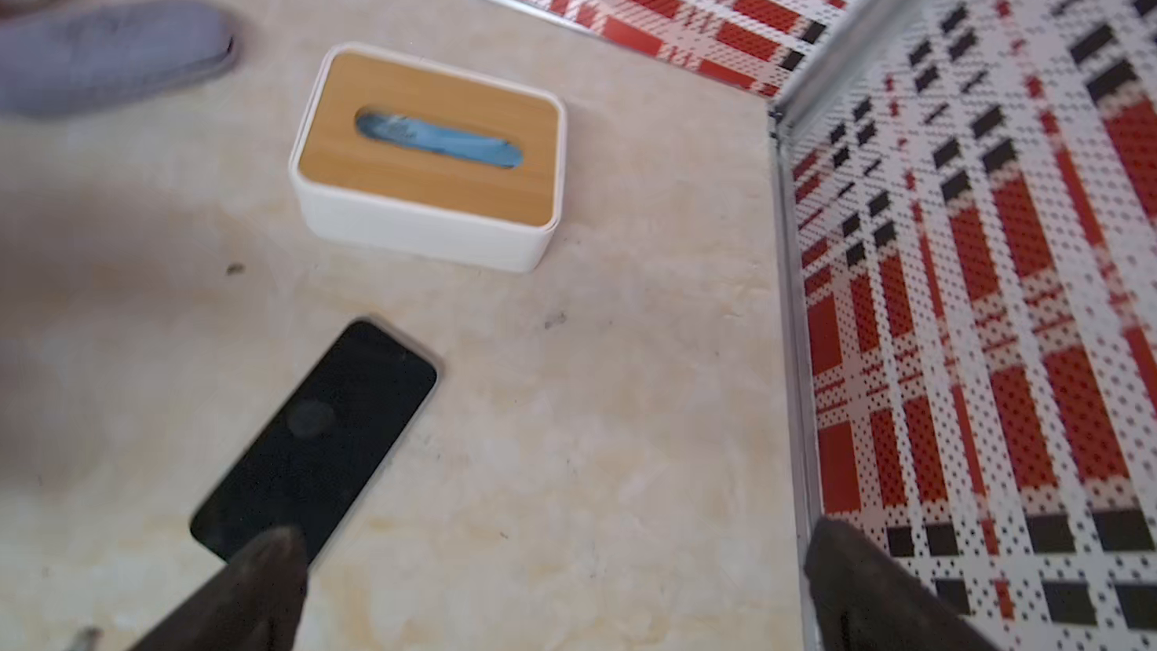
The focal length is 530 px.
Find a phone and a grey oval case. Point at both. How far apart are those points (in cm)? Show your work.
Phone: at (312, 460), depth: about 31.9 cm
Grey oval case: at (50, 64), depth: about 35.1 cm
Offset across the image: about 30.3 cm
Depth offset = 35.1 - 31.9 = 3.2 cm
Straight-line distance = sqrt(offset across the image^2 + depth offset^2) = sqrt(30.3^2 + 3.2^2) = 30.5 cm
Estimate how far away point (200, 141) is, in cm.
39.5
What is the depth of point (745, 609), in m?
0.355
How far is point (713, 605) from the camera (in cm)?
35.1
